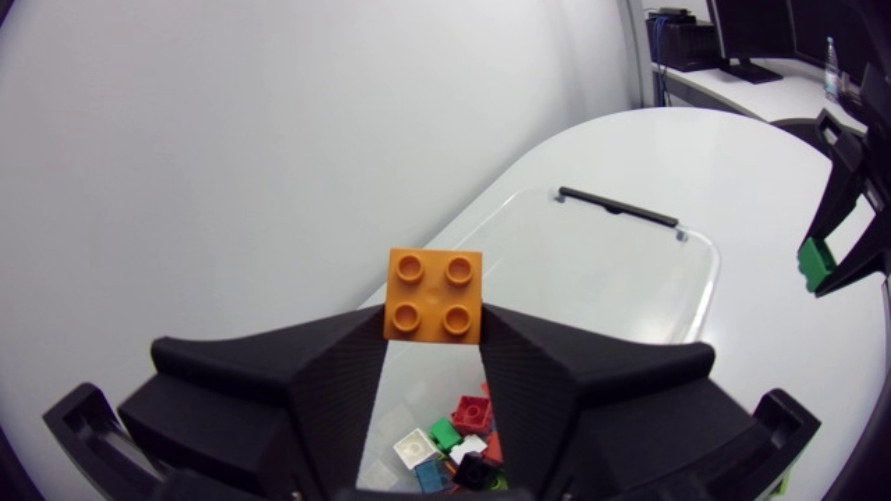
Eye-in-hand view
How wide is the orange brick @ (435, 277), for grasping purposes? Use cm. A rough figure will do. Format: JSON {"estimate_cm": 3}
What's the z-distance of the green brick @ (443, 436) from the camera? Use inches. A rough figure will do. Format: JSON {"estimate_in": 10}
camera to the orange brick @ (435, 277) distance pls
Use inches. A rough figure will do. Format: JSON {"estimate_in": 4}
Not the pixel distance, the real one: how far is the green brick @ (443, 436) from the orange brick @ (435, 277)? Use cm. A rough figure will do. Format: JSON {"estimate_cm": 24}
